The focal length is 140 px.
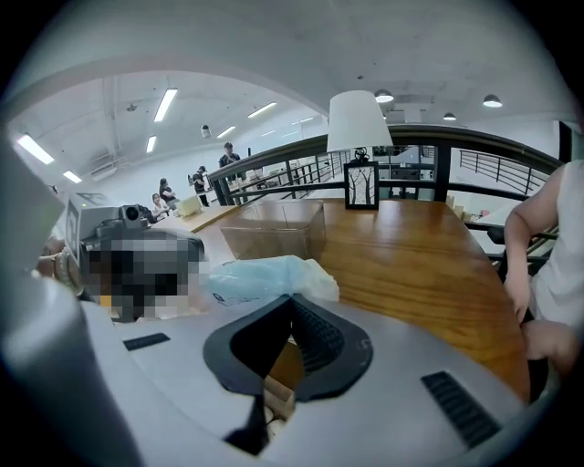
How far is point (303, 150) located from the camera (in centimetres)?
54.6

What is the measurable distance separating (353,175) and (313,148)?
0.245 m

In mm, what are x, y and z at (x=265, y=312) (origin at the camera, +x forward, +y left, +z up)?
(80, 19, -53)

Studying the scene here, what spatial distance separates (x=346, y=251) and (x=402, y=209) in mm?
263

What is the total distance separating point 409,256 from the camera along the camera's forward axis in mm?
206

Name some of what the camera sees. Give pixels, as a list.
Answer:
- pack (265, 279)
- holder (273, 228)

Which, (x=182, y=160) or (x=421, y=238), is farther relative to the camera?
(x=182, y=160)

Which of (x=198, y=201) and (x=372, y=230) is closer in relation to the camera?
(x=372, y=230)

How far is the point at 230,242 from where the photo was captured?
28.1 centimetres

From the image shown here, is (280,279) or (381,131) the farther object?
(381,131)

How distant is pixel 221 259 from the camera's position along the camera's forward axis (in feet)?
1.073

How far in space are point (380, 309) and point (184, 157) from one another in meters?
5.748

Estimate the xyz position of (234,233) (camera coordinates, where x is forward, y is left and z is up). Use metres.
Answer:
(0.259, 0.119, -0.009)

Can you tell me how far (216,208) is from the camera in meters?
0.809

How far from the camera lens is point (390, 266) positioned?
0.660 ft

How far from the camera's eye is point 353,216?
0.375m

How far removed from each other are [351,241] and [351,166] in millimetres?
236

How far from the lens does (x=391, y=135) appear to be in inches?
14.39
